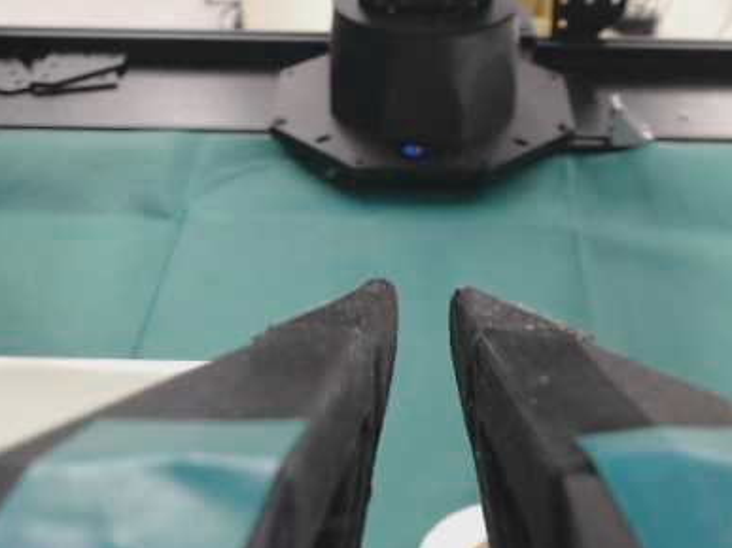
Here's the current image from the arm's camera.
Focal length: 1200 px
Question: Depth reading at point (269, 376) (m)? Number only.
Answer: 0.106

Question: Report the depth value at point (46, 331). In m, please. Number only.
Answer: 0.645

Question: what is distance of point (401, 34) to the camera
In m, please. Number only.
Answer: 0.753

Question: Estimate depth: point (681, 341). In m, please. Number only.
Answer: 0.641

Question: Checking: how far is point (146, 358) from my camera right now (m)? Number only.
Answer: 0.626

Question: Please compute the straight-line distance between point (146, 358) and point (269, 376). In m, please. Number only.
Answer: 0.531

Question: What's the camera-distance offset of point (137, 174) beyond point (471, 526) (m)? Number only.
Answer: 0.285

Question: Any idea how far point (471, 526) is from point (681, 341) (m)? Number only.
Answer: 0.198

